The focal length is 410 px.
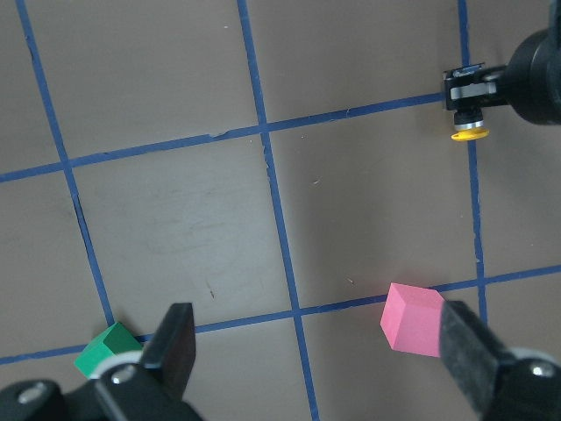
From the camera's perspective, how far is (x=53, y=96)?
46.1 centimetres

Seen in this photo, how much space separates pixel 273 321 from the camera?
1.726 feet

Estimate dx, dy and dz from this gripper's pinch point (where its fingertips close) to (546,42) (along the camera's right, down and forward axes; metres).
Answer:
(0.167, -0.153, 0.121)

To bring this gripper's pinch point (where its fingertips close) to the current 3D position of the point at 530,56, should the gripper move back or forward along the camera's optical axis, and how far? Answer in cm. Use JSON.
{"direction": "forward", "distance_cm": 13.2}

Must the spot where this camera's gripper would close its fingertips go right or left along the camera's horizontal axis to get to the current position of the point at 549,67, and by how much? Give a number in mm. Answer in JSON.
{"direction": "right", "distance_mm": 164}

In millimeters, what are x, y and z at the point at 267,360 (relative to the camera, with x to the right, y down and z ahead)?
(-26, 199, 539)

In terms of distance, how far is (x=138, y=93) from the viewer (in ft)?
1.515

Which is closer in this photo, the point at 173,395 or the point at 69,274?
the point at 173,395

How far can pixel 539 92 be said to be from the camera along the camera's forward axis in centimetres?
28.3

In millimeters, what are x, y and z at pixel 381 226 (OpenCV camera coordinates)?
(114, 21, 500)

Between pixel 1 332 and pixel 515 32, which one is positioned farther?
pixel 1 332

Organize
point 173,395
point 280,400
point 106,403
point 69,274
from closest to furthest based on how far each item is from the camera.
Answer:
1. point 106,403
2. point 173,395
3. point 69,274
4. point 280,400

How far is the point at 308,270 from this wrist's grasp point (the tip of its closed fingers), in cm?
35.4

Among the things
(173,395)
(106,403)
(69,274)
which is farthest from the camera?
(69,274)

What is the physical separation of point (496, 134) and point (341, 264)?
23.8cm

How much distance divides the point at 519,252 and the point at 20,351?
2.131 ft

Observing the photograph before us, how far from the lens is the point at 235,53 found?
0.454m

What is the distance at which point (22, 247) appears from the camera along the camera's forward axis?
0.500 metres

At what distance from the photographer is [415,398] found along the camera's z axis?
553 mm

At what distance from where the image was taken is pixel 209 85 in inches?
18.16

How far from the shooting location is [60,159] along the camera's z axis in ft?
1.565

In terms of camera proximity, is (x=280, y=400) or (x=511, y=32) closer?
(x=511, y=32)

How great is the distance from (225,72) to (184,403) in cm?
42.1

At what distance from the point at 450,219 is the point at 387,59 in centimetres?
20.5

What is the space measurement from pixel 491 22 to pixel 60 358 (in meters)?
0.663

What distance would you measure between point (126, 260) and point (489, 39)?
494mm

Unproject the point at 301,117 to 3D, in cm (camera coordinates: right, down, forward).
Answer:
(1.6, -10.5, 47.0)
